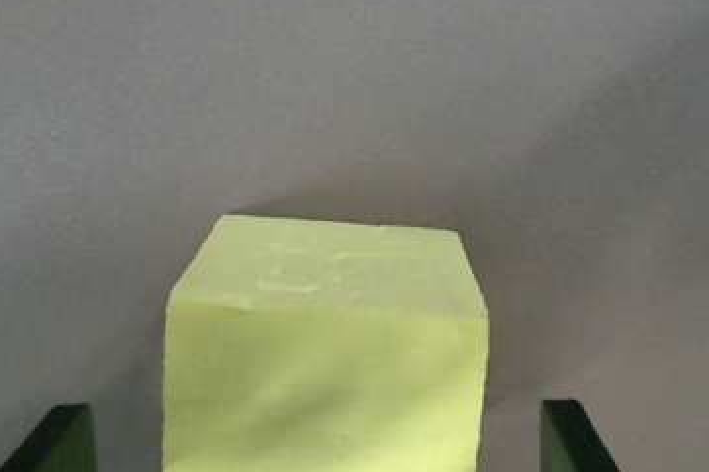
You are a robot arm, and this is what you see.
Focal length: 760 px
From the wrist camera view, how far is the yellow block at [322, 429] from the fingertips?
2.0 centimeters in a straight line.
